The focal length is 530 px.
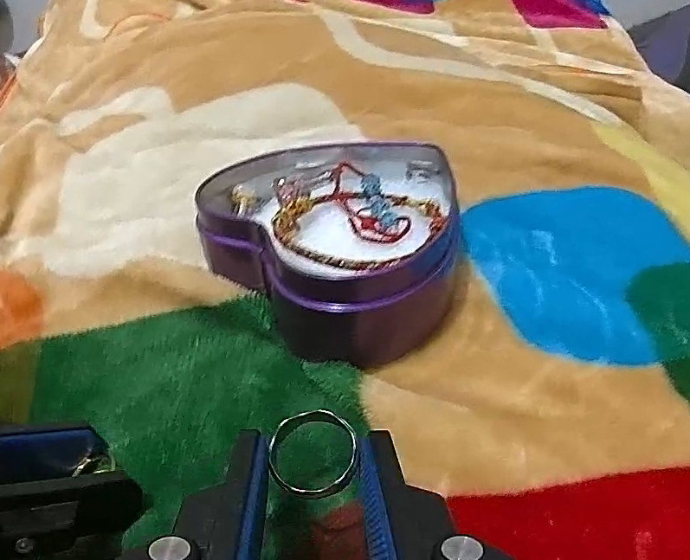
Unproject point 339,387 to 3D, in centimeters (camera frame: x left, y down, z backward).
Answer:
(0.1, 3.2, -15.9)

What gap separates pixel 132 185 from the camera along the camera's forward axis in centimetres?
26.7

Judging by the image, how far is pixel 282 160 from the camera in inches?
8.64

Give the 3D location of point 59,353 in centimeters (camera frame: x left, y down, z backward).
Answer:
(10.8, 2.7, -18.1)

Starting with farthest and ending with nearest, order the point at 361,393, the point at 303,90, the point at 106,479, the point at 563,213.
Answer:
the point at 303,90
the point at 563,213
the point at 361,393
the point at 106,479

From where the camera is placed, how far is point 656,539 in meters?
0.111

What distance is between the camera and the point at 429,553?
0.077 m

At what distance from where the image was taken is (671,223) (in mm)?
214

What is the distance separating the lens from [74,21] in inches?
22.16

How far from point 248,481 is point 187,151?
229 millimetres

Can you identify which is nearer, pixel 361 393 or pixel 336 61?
pixel 361 393

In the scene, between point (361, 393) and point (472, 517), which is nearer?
point (472, 517)

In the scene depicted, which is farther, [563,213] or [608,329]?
[563,213]

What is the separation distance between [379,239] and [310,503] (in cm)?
9.4

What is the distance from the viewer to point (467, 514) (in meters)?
0.126

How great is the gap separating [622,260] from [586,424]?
85 mm

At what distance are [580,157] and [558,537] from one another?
7.31 inches

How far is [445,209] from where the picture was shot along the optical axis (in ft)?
0.597

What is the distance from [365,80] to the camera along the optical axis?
0.306 m

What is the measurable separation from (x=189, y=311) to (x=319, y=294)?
6.3 cm

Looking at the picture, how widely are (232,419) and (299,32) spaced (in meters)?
0.279

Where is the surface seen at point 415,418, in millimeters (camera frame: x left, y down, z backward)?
(-20, 39, -147)

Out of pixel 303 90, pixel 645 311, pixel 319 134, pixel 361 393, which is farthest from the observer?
pixel 303 90
